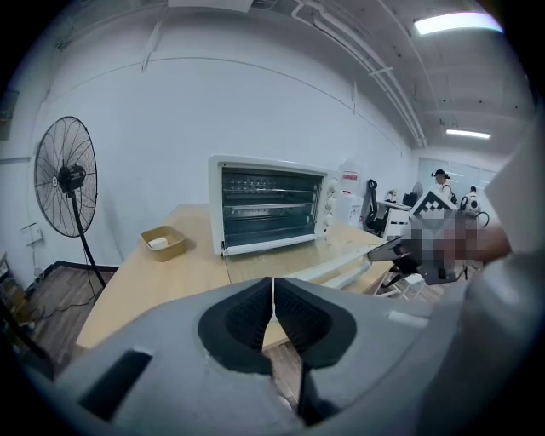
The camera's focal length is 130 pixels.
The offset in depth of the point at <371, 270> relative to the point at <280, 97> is -713 millimeters.
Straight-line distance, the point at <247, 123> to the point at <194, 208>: 853 millimeters.
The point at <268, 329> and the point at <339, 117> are 2115 millimeters apart.
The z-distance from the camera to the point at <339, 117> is 1362 millimeters.
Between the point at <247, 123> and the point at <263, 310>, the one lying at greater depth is the point at <247, 123>.
